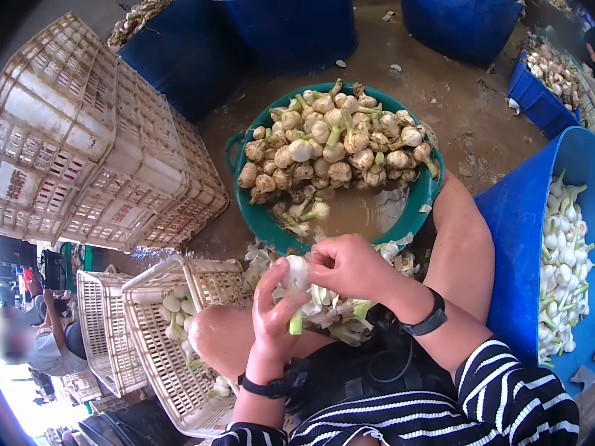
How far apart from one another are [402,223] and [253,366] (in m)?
0.488

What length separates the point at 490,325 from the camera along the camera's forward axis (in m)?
0.282

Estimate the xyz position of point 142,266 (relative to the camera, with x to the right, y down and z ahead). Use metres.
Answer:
(-0.777, 0.211, 0.933)

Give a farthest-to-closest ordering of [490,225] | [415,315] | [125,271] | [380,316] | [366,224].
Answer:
[125,271]
[366,224]
[490,225]
[380,316]
[415,315]

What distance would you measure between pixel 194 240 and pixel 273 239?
1.471 ft

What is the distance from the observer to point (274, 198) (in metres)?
0.668

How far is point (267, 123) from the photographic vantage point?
25.76 inches

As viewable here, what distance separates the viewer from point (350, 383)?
29.9 centimetres

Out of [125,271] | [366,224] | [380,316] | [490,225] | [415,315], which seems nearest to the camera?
[415,315]

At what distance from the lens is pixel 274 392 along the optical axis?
0.267 m

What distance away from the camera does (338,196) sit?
2.121 feet

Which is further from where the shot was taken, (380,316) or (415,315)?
(380,316)

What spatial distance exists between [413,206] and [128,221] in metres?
0.773

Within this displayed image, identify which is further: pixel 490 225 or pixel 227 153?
pixel 227 153

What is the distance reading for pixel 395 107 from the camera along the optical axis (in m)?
0.557

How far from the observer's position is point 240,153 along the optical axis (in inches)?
26.30

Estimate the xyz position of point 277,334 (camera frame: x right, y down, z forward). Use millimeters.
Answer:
(-25, 133, 250)

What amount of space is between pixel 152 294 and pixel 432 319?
88.1 cm

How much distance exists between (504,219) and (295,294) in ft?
1.317

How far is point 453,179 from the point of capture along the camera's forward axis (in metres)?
0.460

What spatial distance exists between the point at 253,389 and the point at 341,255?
23.9 cm

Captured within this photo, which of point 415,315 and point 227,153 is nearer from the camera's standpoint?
point 415,315

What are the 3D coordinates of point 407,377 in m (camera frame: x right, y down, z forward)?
(0.170, 0.245, 0.267)
